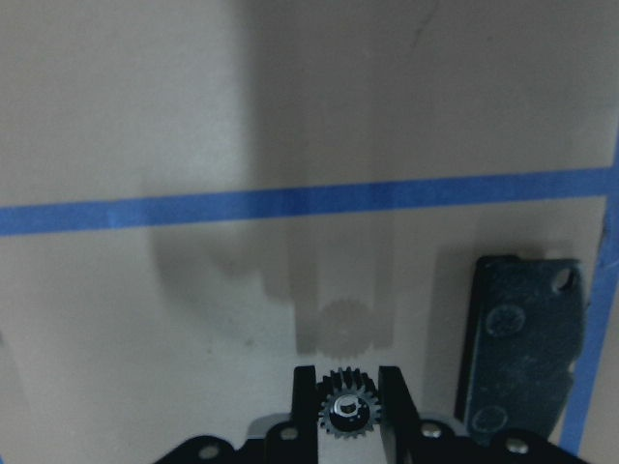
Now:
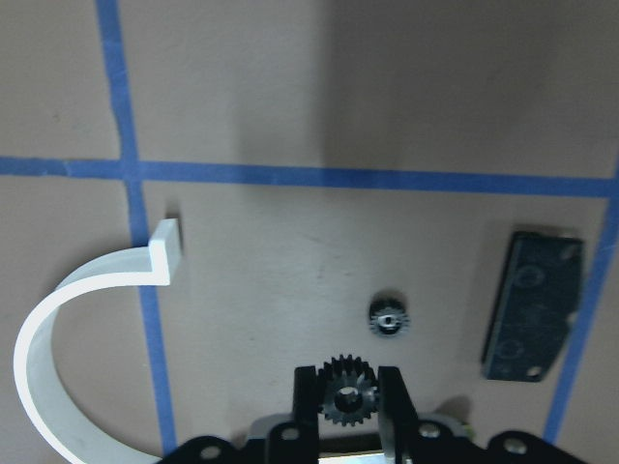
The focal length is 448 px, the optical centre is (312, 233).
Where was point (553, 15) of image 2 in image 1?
out of view
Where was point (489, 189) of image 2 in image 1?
[434, 201]
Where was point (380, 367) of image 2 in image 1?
on the gripper
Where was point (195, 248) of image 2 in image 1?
[13, 330]
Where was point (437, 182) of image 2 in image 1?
[355, 197]
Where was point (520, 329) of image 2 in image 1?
[502, 391]
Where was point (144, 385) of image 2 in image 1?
out of view
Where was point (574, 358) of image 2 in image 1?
[578, 414]
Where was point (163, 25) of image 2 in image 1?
out of view
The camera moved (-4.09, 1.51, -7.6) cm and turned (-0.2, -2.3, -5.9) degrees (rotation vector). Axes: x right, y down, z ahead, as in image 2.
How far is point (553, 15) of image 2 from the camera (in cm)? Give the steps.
Same point in image 1: out of view, so can't triangulate
Depth by eye ≈ 19.4 cm
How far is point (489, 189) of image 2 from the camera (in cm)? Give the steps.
Same point in image 1: (434, 201)
Lens distortion: small
Corrected for the turn = (434, 201) rotated by (0.2, 2.3, 5.9) degrees = (456, 213)
Shift in x = 456 - 489 = -33 px
Pixels from centre = 456 - 312 = 144 px
Depth = (focal length * move right - pixels from centre * move ahead) / shift = (448 * (-4.09) - 144 * (-7.6)) / (-33) = (-1832.32 - (-1094.4)) / (-33) = -737.92 / (-33) = 22.4 cm
